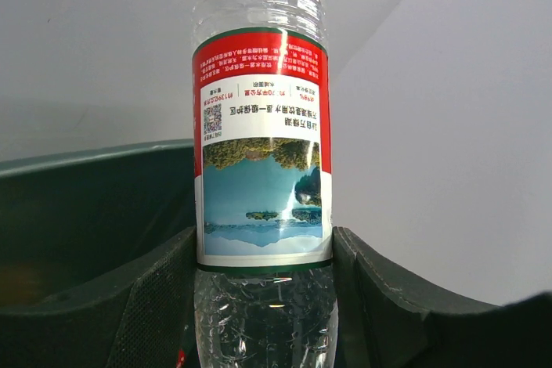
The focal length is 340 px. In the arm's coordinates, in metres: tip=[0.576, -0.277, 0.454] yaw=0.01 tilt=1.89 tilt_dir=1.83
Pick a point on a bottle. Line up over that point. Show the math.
Bottle: at (265, 294)
Going straight down, the gripper lands at: (264, 234)
Gap right in the image ≈ 0.004 m
Gap up in the image ≈ -0.032 m
Image right, in the arm's axes = (cos(yaw), sin(yaw)) = (cos(0.01), sin(0.01)) = (1.000, 0.010)
Image up, in the arm's axes = (-sin(yaw), cos(yaw)) = (-0.010, 1.000)
Move = gap right × image right + gap up × image up = 0.004 × (1.000, 0.010) + (-0.032) × (-0.010, 1.000) = (0.004, -0.032) m
Target = tip + move = (0.576, -0.277) + (0.004, -0.032) = (0.580, -0.309) m
Length of the move = √(0.004² + (-0.032)²) = 0.032 m
Lined up already (within 0.02 m)? 0.032 ≥ 0.02, so no
